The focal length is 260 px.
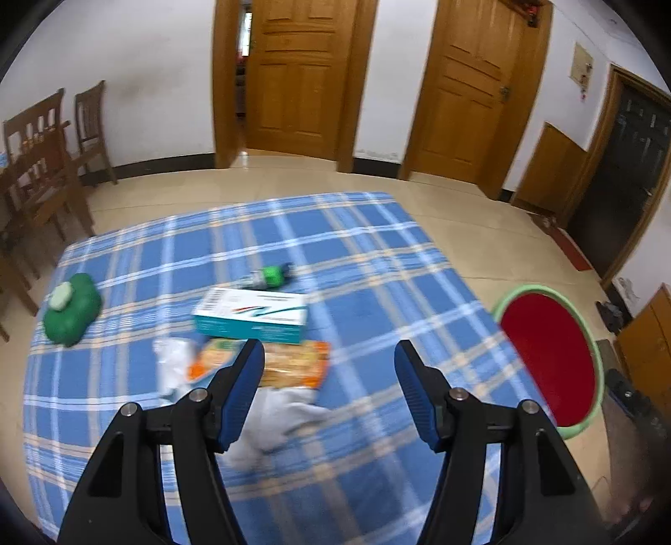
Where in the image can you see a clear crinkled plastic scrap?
(173,361)

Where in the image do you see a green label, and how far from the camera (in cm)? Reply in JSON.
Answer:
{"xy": [270, 277], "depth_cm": 23.7}

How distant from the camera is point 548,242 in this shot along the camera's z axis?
1.590 metres

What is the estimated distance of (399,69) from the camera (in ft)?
3.850

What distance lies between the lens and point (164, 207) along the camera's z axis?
1.272m

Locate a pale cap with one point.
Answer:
(61, 296)

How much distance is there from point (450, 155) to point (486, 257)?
108.4 centimetres

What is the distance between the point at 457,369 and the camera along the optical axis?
206 millimetres

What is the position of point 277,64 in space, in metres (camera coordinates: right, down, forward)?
(-0.403, -1.549, 1.369)

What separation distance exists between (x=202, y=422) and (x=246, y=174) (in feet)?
5.864

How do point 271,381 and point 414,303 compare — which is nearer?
point 271,381

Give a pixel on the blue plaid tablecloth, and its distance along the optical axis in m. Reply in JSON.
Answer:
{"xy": [369, 294], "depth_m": 0.258}

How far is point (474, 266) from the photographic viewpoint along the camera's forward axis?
1.206 meters

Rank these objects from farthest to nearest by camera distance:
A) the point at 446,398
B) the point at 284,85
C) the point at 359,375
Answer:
1. the point at 284,85
2. the point at 359,375
3. the point at 446,398

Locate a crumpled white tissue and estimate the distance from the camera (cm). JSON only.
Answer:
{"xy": [284, 415], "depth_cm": 13.7}

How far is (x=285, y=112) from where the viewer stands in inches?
64.93

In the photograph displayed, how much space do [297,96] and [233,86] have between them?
1.582 ft

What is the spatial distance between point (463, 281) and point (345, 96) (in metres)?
1.662

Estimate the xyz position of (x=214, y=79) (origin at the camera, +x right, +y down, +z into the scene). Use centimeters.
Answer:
(-74.4, -125.3, 114.1)

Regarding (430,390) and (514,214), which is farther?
(514,214)

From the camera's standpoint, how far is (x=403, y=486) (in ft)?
0.445

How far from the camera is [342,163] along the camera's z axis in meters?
1.695

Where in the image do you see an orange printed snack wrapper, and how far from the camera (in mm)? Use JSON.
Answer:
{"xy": [293, 363], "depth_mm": 177}
